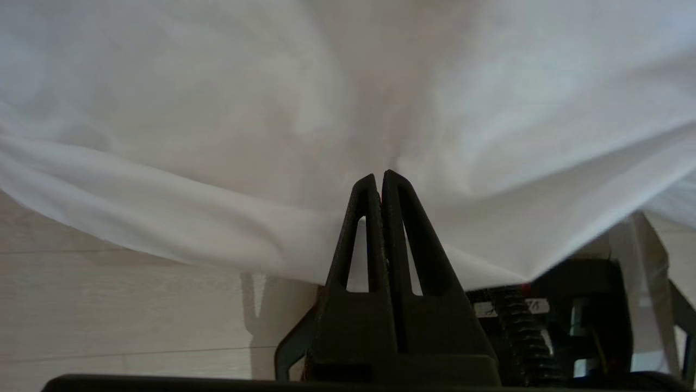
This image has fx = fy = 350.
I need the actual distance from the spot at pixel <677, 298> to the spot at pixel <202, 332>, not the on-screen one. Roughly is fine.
roughly 0.73 meters
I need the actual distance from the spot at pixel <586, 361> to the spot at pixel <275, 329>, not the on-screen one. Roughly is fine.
roughly 0.51 meters
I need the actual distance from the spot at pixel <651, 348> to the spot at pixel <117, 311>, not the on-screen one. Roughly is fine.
roughly 0.82 meters
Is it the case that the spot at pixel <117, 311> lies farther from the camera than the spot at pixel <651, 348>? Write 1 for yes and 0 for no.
1
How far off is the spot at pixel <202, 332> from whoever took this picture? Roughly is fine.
roughly 0.66 meters
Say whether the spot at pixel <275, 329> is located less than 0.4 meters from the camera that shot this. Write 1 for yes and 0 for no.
0
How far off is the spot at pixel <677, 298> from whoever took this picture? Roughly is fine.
roughly 0.44 meters
